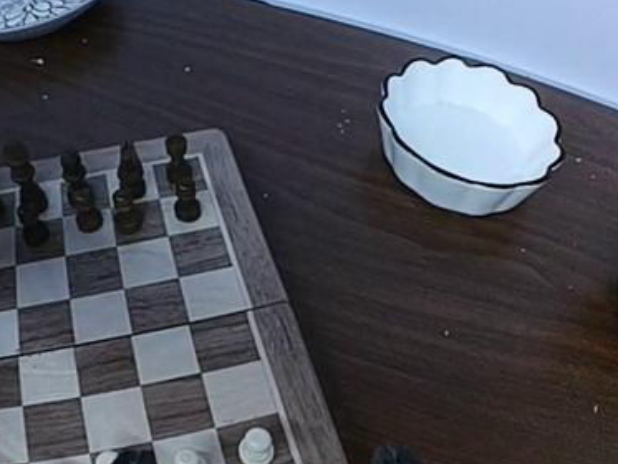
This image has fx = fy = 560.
* **distance camera to the spot at pixel (237, 149):** 0.402 metres
* **viewer distance to the spot at pixel (65, 380):** 0.256 metres
* **camera-to-spot at pixel (446, 456) distance:** 0.281 metres
* **sensor-to-spot at pixel (608, 239) distance:** 0.388 metres
* **camera range to the spot at pixel (615, 126):** 0.475 metres
* **point-to-point distance the spot at pixel (65, 380)–the spot at pixel (237, 149):** 0.210 metres
* **deeper of the spot at pixel (25, 448) and the spot at pixel (141, 315):** the spot at pixel (141, 315)
